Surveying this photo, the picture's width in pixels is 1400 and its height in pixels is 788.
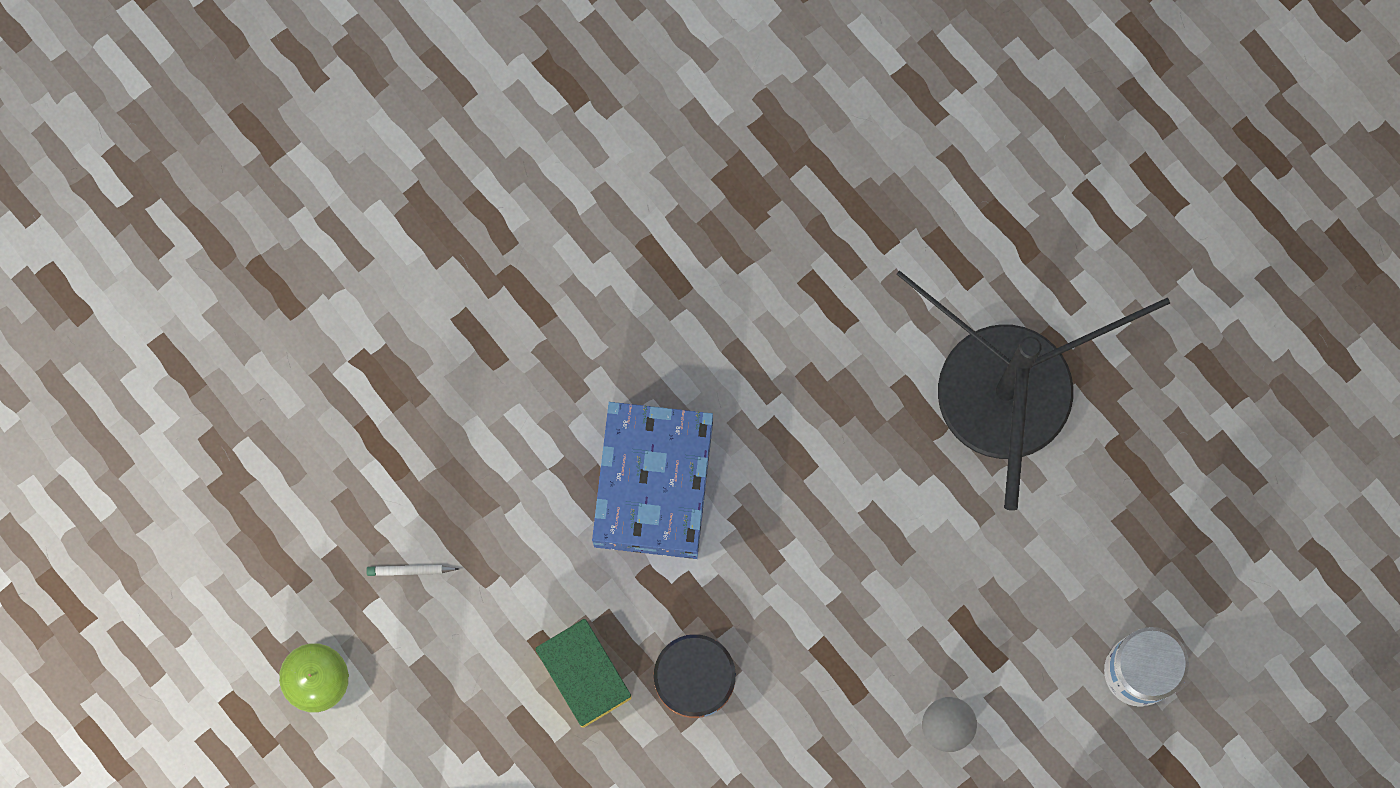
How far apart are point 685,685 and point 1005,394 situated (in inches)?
17.70

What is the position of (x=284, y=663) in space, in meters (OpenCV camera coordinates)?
(-0.428, 0.278, 3.487)

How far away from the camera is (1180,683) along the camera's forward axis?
3.422 m

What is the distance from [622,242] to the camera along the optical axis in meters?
3.604

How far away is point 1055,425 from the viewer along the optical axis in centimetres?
355.8

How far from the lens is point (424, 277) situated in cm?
359.8

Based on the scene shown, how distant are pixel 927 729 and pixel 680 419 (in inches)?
16.06

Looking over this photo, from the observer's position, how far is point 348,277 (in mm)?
3599

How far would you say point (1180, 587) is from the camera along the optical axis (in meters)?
3.546

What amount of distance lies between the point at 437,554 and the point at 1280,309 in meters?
0.928

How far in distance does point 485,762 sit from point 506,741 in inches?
1.21

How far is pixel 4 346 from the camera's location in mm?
3588

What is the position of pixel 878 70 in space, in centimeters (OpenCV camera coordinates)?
(19.1, -34.7, 363.2)

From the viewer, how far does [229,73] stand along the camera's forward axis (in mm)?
3633
